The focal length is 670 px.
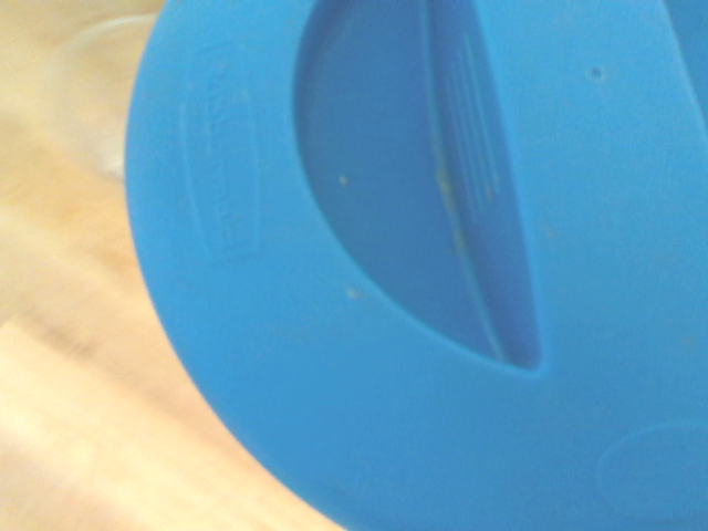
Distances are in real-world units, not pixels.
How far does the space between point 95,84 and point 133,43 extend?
37 mm

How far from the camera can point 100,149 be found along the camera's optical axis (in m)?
0.418

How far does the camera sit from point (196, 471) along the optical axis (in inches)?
15.14

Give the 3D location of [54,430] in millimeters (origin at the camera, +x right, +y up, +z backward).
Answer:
(-168, -96, -379)

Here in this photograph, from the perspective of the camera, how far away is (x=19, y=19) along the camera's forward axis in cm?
43.0

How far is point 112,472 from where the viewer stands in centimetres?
37.9

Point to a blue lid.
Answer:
(420, 254)

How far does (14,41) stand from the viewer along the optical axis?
42.6cm

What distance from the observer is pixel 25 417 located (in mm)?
379

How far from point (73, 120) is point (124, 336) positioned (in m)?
0.140

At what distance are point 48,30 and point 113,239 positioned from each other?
0.145 metres

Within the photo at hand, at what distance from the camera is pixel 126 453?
0.382 metres

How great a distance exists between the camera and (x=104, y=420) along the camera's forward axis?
384 millimetres

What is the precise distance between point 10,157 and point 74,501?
20.5 centimetres

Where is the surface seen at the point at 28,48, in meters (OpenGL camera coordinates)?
(-0.206, 0.133, -0.426)
